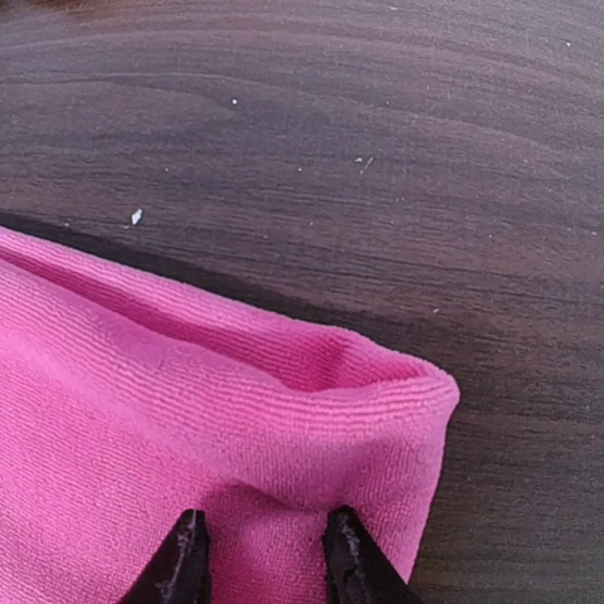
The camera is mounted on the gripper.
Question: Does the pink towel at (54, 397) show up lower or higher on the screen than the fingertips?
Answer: The pink towel at (54, 397) is higher in the picture.

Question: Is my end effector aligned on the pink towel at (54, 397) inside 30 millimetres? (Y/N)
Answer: N

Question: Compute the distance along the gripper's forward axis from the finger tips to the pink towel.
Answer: About 25 millimetres, forward only.

